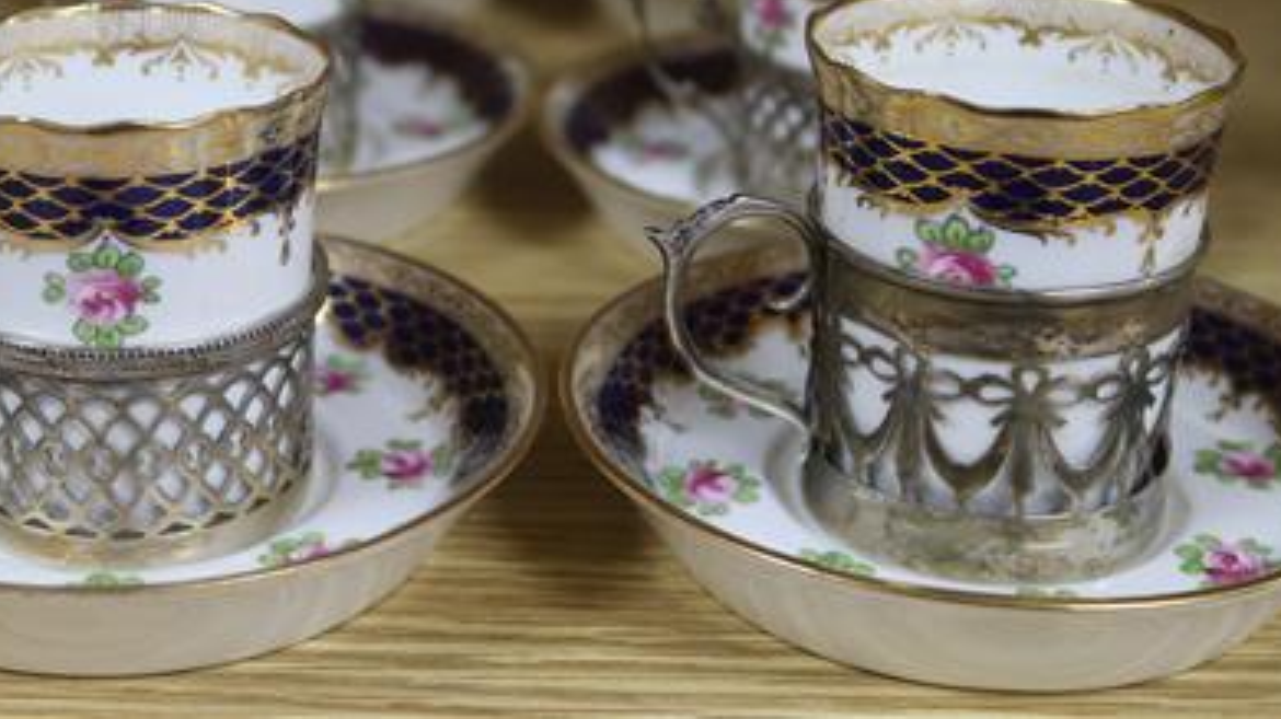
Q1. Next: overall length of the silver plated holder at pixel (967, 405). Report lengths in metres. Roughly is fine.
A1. 0.07 meters

